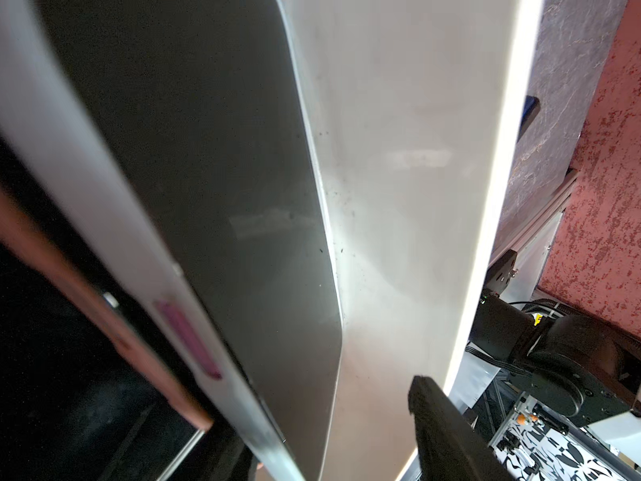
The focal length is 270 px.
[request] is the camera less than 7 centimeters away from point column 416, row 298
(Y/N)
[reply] N.
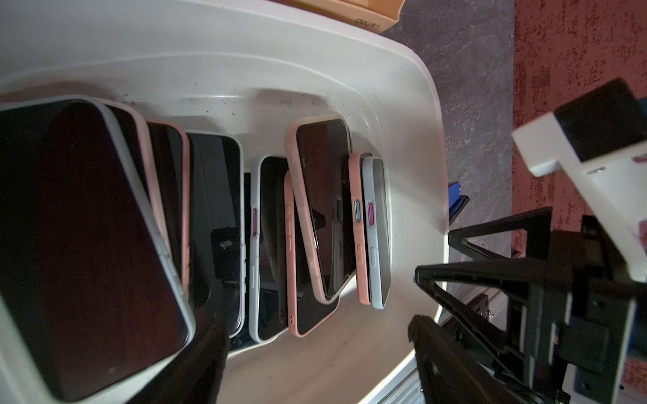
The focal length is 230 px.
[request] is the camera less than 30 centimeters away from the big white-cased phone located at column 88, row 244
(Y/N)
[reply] Y.
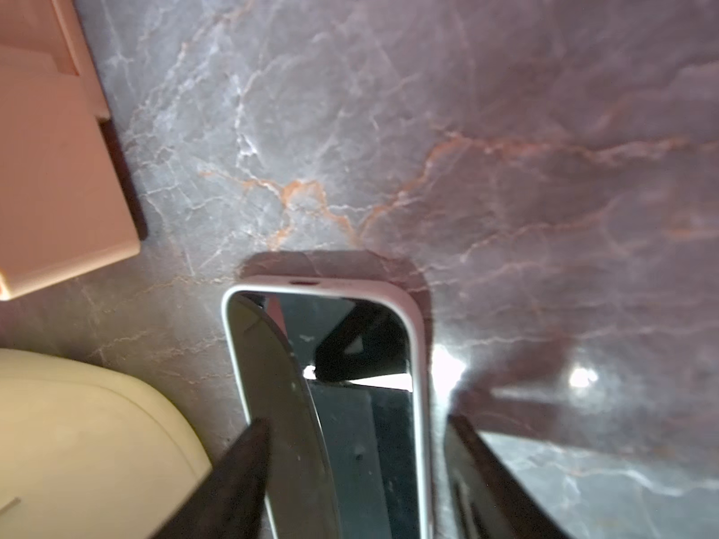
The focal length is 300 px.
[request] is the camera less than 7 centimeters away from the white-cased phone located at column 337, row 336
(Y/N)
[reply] N.
